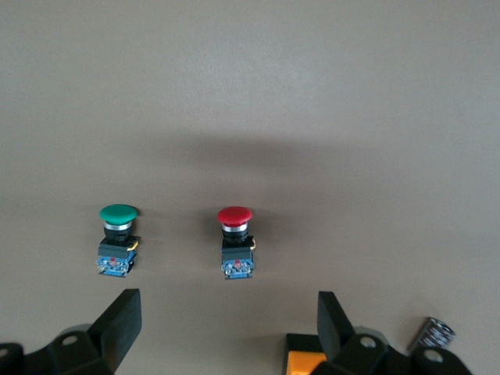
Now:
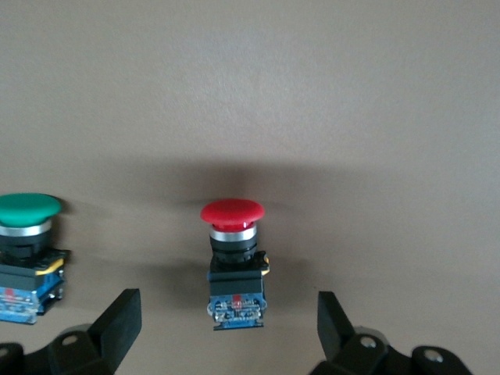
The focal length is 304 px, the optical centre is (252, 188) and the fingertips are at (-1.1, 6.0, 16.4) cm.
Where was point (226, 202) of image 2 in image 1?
[230, 209]
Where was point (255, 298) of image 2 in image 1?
[247, 261]
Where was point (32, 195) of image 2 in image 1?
[119, 206]
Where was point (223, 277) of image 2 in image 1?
[229, 250]
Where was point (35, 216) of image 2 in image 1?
[125, 219]
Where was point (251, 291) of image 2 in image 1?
[244, 257]
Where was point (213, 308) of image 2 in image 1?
[224, 267]
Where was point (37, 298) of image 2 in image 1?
[127, 263]
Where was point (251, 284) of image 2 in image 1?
[244, 254]
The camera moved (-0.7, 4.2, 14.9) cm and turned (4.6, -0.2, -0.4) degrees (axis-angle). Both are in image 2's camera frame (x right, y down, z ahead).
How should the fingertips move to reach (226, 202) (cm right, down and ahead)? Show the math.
Same point in image 1: (230, 209)
Lens distortion: small
Without the rotation = (230, 209) rotated by (-4.6, 0.2, 0.4) degrees = (231, 234)
Disparity in y = 234 - 202 = 32 px
Pixels from centre = 234 - 188 = 46 px
Depth = (focal length * move down - pixels from centre * move ahead) / disparity = (304 * 4.2 - 46 * 14.9) / 32 = (1276.8 - 685.4) / 32 = 591.4 / 32 = 18.5 cm
Right of the camera = (x - centre x) * depth / focal length = (226 - 252) * 18.5 / 304 = -1.6 cm
Down from the camera = (y - centre y) * depth / focal length = (202 - 188) * 18.5 / 304 = 0.9 cm
Offset = (right, down, depth) - fingertips = (-1.6, 0.9, 18.5) - (-1.1, 6.0, 16.4) = (-0.5, -5.1, 2.1) cm
Is that point where the fingertips would close? no
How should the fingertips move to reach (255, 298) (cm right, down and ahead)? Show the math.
Same point in image 1: (247, 261)
Lens distortion: small
Without the rotation = (247, 261) rotated by (-4.6, 0.2, 0.4) degrees = (247, 287)
Disparity in y = 287 - 298 = -11 px
Pixels from centre = 287 - 188 = 99 px
Depth = (focal length * move down - pixels from centre * move ahead) / disparity = (304 * 4.2 - 99 * 14.9) / (-11) = (1276.8 - 1475.1) / (-11) = -198.3 / (-11) = 18.0 cm
Right of the camera = (x - centre x) * depth / focal length = (255 - 252) * 18.0 / 304 = 0.2 cm
Down from the camera = (y - centre y) * depth / focal length = (298 - 188) * 18.0 / 304 = 6.5 cm
Offset = (right, down, depth) - fingertips = (0.2, 6.5, 18.0) - (-1.1, 6.0, 16.4) = (1.3, 0.5, 1.6) cm
Is that point where the fingertips would close? no
